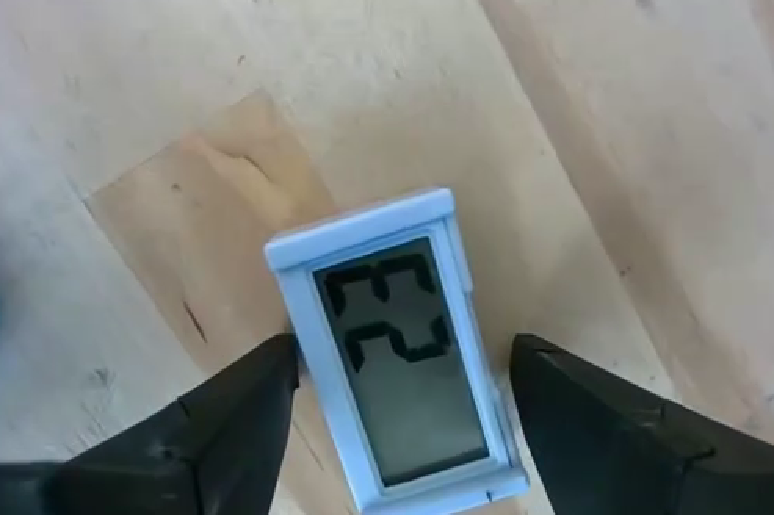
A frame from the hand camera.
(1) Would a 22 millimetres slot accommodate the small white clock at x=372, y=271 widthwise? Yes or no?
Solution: no
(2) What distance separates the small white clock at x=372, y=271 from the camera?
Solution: 9.4 centimetres
